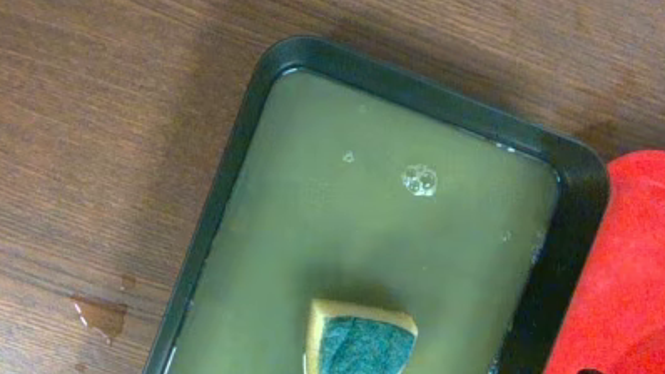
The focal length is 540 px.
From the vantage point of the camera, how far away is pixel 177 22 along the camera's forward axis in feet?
0.989

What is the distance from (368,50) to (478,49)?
2.53 inches

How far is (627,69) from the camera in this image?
13.00 inches

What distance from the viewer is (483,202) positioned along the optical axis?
0.311m

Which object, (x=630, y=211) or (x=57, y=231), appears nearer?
(x=57, y=231)

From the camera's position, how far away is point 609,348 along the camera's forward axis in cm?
31.9

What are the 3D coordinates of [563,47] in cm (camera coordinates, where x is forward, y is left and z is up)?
(32.6, -13.4, 8.1)

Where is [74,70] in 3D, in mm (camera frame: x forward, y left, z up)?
(294, 142, 64)

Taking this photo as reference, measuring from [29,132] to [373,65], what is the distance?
18.9cm

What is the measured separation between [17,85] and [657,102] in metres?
0.367

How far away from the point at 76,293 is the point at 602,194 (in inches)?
11.15

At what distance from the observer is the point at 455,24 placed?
0.319 m

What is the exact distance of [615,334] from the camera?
320 millimetres

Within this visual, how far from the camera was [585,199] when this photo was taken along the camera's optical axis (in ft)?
0.965

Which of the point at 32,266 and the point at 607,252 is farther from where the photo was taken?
the point at 607,252

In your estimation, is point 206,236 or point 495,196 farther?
point 495,196

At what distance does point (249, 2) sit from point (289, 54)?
52mm

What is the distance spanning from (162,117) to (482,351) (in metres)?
0.222

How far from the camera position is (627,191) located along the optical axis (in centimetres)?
32.3

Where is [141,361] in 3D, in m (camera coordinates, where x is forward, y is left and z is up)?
(0.291, 0.106, -0.097)

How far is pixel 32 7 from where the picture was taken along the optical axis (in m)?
0.293
